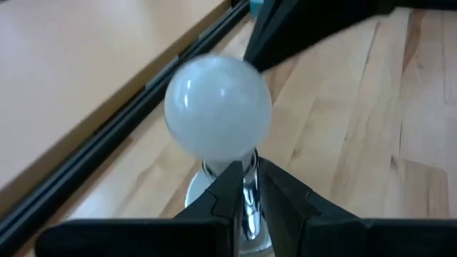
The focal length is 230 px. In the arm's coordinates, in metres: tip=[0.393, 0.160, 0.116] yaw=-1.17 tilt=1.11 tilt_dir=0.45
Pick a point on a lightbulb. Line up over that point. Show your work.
Lightbulb: pixel (217, 107)
Spot straight below the gripper: (256, 242)
Error right in the picture: about -0.014 m
Error up in the picture: about 0.017 m
Picture right, in the arm's axes = (cos(yaw), sin(yaw)) = (cos(-1.17), sin(-1.17)) = (0.390, -0.921)
Picture up, in the arm's axes = (-sin(yaw), cos(yaw)) = (0.921, 0.390)
Move = error right * picture right + error up * picture up = -0.014 * (0.390, -0.921) + 0.017 * (0.921, 0.390) = (0.010, 0.020) m
New position = tip + move = (0.393, 0.160) + (0.010, 0.020) = (0.403, 0.180) m
Distance to move = sqrt(0.010^2 + 0.020^2) = 0.022 m
Already lined up (within 0.02 m)? 0.022 >= 0.02, so no
